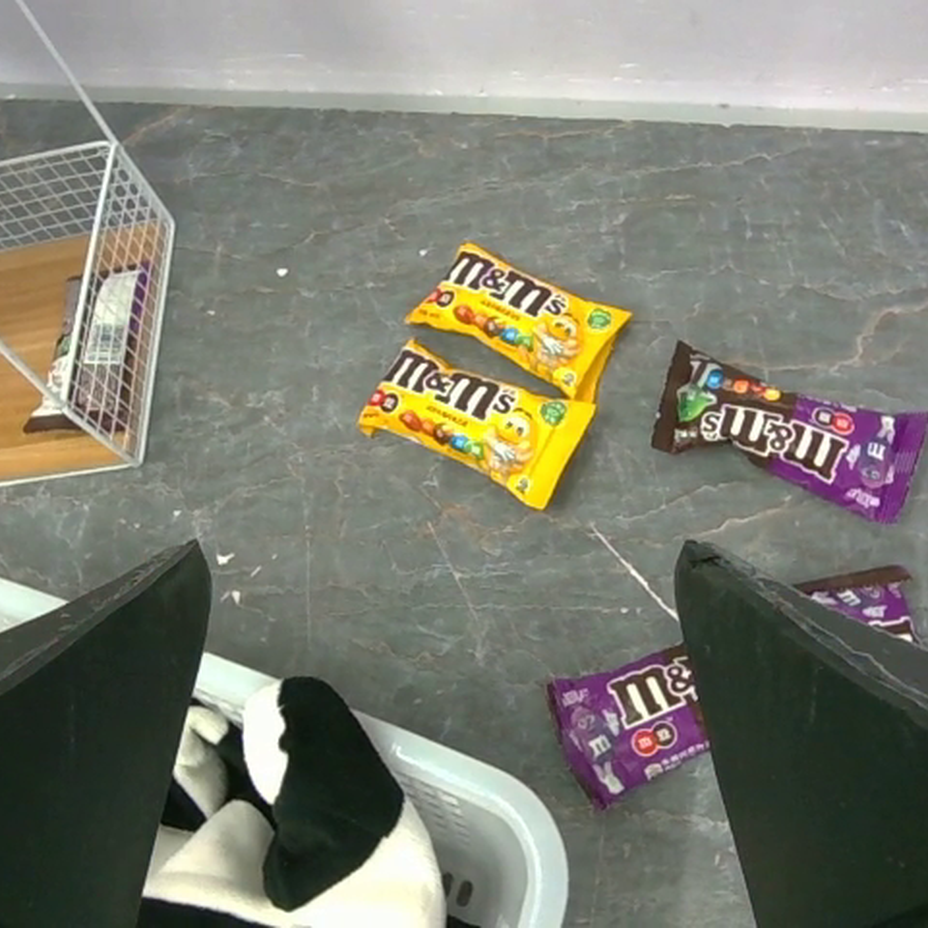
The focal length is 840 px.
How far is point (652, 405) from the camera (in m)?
0.468
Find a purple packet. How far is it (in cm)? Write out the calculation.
Position in the image: (841, 449)
Edge pixels: (662, 398), (913, 470)
Size in pixels = sqrt((913 - 662)**2 + (470 - 398)**2) = 261 px
Actual size ~ 12.6 cm
Depth = focal length * actual size / size in pixels = 840 * 12.6 / 261 = 40.6 cm
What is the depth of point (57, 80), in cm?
70.8
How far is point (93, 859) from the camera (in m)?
0.101
